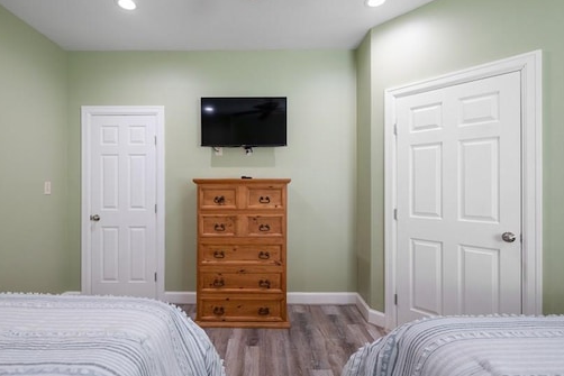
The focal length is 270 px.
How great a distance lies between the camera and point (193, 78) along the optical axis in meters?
2.84

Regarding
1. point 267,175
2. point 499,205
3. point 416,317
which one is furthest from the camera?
point 267,175

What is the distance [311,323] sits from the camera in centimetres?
256

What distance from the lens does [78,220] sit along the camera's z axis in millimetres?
2780

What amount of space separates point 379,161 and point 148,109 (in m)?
2.38

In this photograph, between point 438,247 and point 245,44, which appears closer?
point 438,247

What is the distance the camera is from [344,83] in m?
2.96

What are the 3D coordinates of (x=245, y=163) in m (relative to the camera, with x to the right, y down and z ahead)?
(-0.40, -0.27, 2.89)

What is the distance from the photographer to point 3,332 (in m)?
0.84

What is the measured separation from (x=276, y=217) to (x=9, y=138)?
2361 mm

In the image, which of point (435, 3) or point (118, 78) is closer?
point (435, 3)

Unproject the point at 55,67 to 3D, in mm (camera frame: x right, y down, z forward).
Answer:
(-2339, -1240, 2593)

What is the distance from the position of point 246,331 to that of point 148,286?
124 centimetres

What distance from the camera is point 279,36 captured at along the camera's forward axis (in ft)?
8.65

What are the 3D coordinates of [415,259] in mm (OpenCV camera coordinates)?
(1098, 600, 2426)

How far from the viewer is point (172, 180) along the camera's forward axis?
2842mm

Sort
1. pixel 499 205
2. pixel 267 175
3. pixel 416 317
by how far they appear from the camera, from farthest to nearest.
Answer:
pixel 267 175 → pixel 416 317 → pixel 499 205

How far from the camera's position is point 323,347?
7.24 feet

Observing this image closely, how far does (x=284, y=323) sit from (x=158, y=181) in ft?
6.18

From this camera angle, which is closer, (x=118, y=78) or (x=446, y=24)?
(x=446, y=24)

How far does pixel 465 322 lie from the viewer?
1172 millimetres

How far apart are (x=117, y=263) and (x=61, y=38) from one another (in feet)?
7.74

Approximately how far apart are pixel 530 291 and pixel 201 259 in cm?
239
